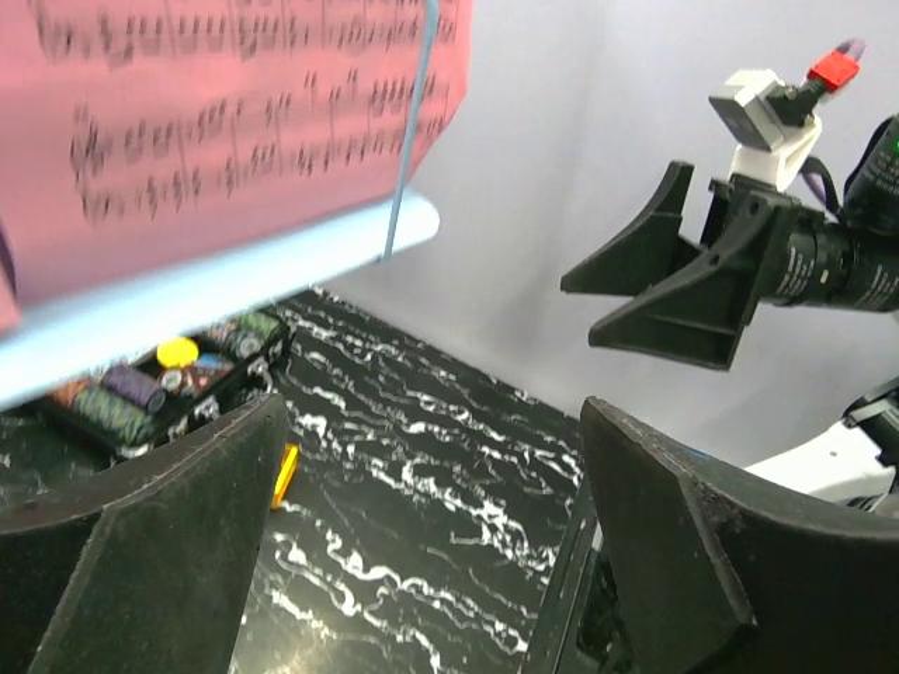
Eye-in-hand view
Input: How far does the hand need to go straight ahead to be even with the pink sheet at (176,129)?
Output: Roughly 7 centimeters.
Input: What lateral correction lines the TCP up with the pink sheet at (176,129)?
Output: Left: 7 centimeters.
